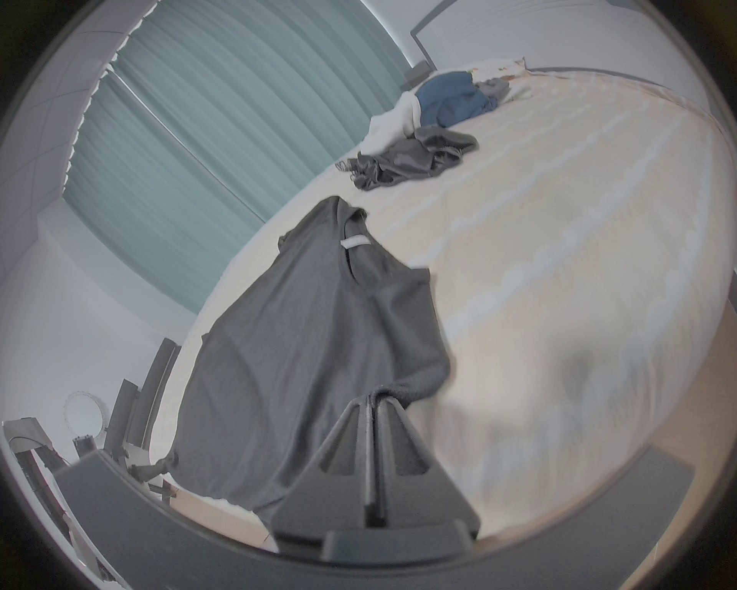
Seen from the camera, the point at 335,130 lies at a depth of 1.194 m.
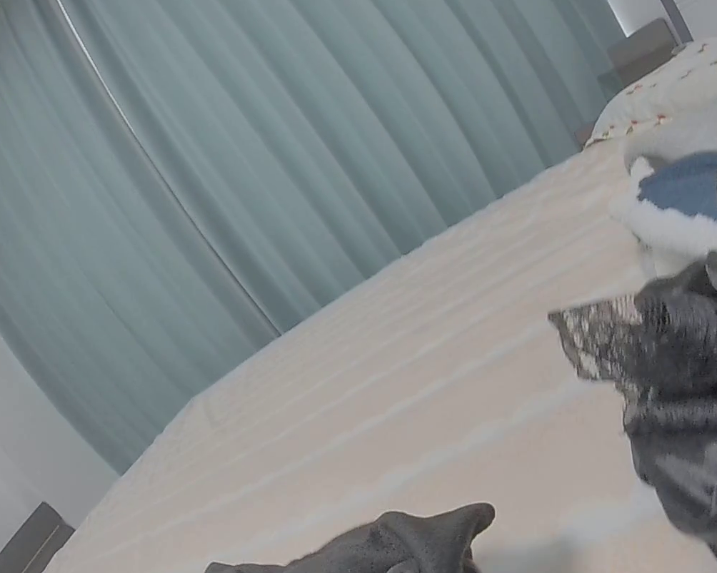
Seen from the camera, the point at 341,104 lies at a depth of 1.252 m.
